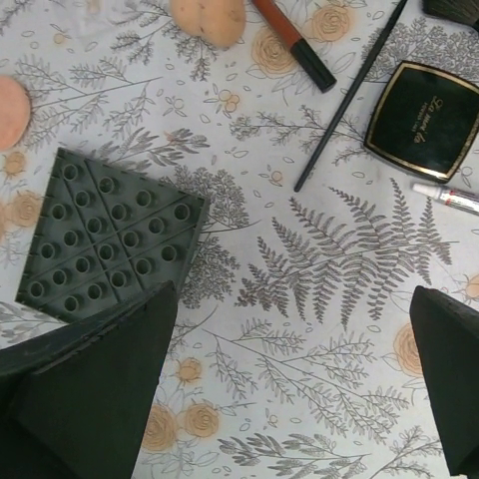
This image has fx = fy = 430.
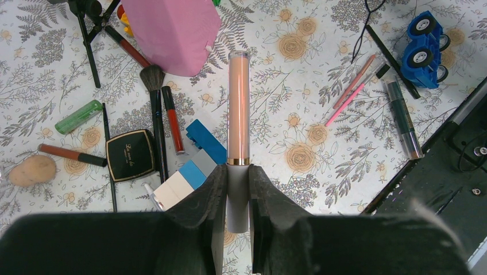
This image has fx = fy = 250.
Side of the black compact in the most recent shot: left.
